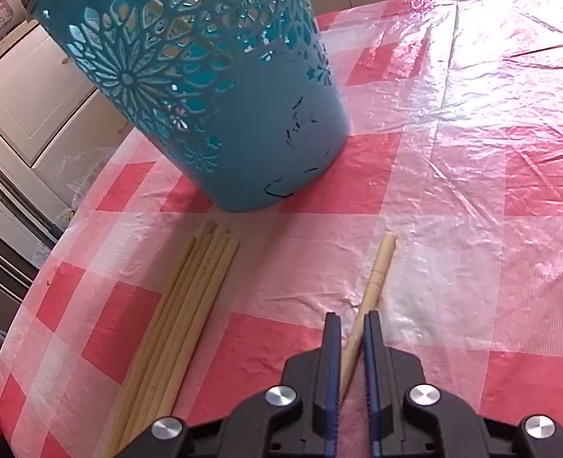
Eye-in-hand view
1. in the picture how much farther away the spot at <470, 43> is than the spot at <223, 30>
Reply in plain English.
0.082 m.
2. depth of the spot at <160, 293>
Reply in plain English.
About 0.200 m from the camera.
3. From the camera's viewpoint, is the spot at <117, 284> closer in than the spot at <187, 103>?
No.
